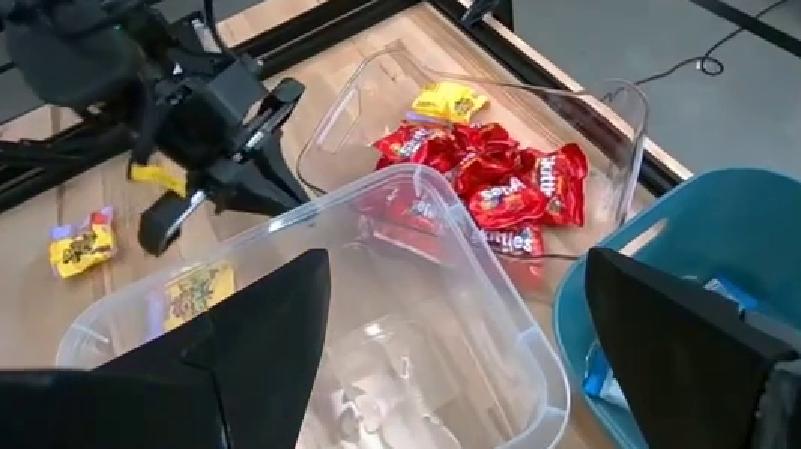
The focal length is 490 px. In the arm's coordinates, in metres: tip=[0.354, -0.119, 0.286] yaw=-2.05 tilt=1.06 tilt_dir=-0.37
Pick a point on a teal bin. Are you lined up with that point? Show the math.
Teal bin: pixel (750, 229)
Spot straight below the gripper: below the image
Gap right in the image ~ 0.177 m
Gap up in the image ~ 0.132 m
Image right, in the arm's axes = (cos(yaw), sin(yaw)) = (cos(-2.05), sin(-2.05)) = (-0.461, -0.887)
Image up, in the arm's axes = (-sin(yaw), cos(yaw)) = (0.887, -0.461)
Move = gap right * image right + gap up * image up = 0.177 * (-0.461, -0.887) + 0.132 * (0.887, -0.461) = (0.035, -0.218) m
Goal = tip + move = (0.354, -0.119) + (0.035, -0.218) = (0.389, -0.337) m
Length of the move = sqrt(0.035**2 + (-0.218)**2) = 0.221 m
Lined up (within 0.02 m)? 0.221 >= 0.02, so no
